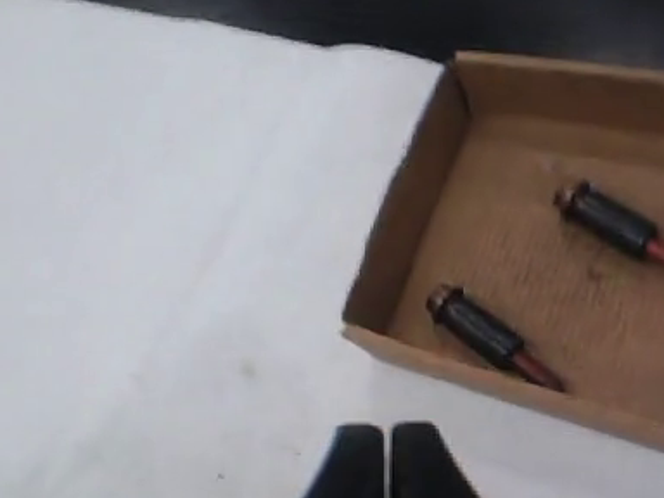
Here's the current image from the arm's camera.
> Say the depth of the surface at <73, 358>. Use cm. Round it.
49 cm
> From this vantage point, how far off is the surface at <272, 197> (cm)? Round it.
49 cm
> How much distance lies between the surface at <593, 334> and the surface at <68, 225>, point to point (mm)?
327 mm
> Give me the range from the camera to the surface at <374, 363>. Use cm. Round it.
42 cm
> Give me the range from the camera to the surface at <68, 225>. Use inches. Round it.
21 in
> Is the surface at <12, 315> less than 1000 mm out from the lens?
yes
